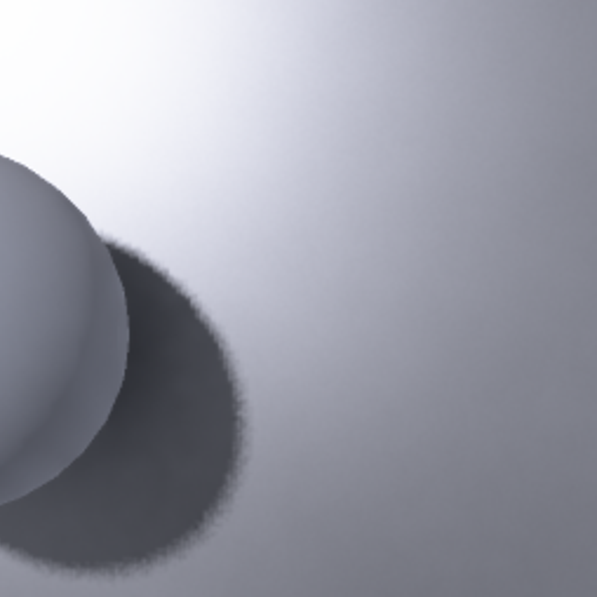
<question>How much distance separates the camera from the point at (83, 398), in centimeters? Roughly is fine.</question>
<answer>Its depth is about 13 centimeters.</answer>
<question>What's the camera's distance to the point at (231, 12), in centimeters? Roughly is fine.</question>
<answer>The depth is 17 centimeters.</answer>
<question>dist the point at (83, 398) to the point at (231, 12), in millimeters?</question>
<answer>66 millimeters</answer>
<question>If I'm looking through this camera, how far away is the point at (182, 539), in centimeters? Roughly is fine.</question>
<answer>I'd estimate 17 centimeters.</answer>
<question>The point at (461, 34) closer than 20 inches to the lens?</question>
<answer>yes</answer>
